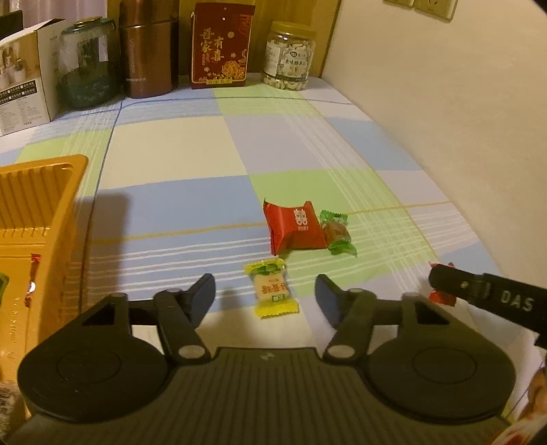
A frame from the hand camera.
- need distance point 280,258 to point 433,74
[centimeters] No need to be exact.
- about 37 centimeters
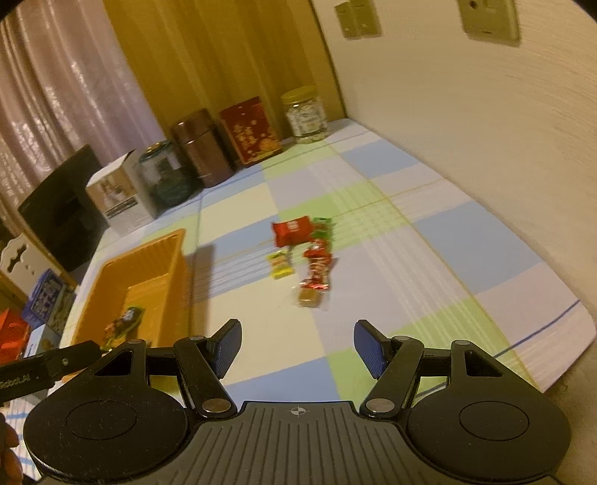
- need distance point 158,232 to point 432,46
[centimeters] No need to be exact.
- about 67 centimeters
